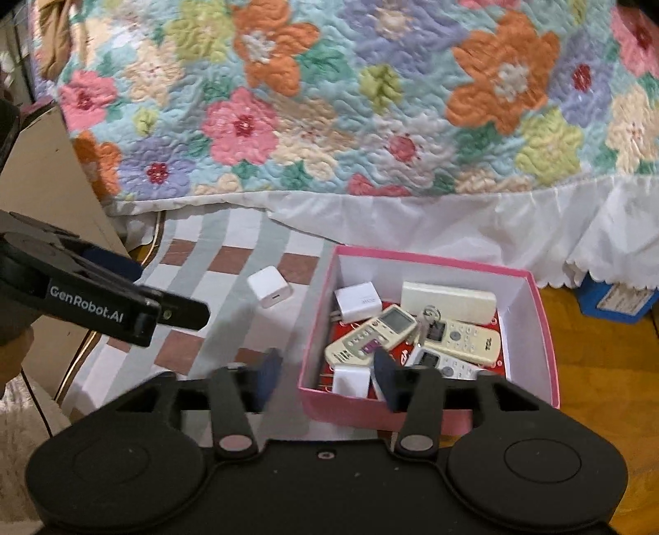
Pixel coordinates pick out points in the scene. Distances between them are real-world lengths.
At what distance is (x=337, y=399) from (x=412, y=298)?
8.04 inches

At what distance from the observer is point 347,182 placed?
0.481m

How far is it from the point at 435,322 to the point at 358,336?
0.116m

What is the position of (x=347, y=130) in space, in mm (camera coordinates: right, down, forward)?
(32, -227, 407)

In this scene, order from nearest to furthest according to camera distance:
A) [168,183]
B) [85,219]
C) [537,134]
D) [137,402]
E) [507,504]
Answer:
[507,504] → [137,402] → [537,134] → [85,219] → [168,183]

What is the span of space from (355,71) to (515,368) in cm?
45.7

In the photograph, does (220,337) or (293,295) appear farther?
(293,295)

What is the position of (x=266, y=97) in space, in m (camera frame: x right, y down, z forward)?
(-0.096, -0.307, 0.425)

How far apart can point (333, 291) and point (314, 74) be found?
30.6cm

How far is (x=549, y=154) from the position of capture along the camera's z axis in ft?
1.067

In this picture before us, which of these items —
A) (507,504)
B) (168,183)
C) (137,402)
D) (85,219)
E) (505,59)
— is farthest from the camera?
(168,183)

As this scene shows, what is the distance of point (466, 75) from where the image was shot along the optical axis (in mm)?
258

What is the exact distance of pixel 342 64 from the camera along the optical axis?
12.79 inches

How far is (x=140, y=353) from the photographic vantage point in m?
0.437

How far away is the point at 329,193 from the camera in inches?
20.03

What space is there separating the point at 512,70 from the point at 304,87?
279mm

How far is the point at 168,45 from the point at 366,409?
0.647m

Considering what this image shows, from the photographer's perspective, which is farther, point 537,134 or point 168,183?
point 168,183

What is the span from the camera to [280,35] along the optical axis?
31.8cm

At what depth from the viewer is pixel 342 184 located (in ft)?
1.599

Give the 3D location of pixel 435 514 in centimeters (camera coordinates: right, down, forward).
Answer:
(1.8, 3.8, 3.8)

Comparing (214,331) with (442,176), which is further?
(214,331)

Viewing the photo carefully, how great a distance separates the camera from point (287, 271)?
0.536 metres
